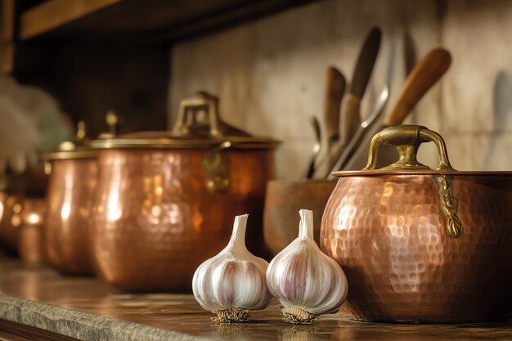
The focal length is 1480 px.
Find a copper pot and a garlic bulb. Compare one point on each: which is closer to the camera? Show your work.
Copper pot: pixel (176, 198), depth ≈ 146.8 cm
Garlic bulb: pixel (306, 278), depth ≈ 116.7 cm
Comparison: 116.7 < 146.8
Answer: garlic bulb
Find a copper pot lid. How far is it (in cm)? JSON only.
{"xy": [193, 130], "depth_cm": 153.3}
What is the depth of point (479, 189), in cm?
119.5
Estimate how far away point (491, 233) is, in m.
1.19
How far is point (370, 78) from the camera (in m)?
1.62
